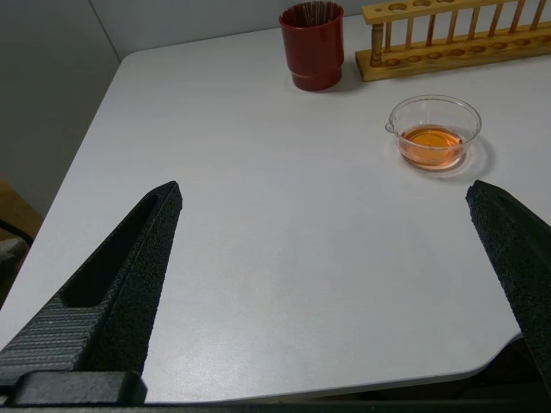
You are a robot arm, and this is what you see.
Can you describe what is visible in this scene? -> A red cup holding a bunch of thin sticks, a wooden rack with holes along it, and a clear glass dish with orange liquid sit toward the back of a table. Most of the tabletop nearer the camera is empty. Dark gripper fingers reach in from the left and right edges.
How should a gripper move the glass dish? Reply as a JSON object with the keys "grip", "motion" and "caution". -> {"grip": "hold it gently by opposite sides", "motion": "lift slowly and keep it level", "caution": "it is open and holds liquid that could spill"}
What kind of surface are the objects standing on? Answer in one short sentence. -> They are standing on a smooth white tabletop.
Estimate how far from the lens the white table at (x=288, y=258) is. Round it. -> 13 inches.
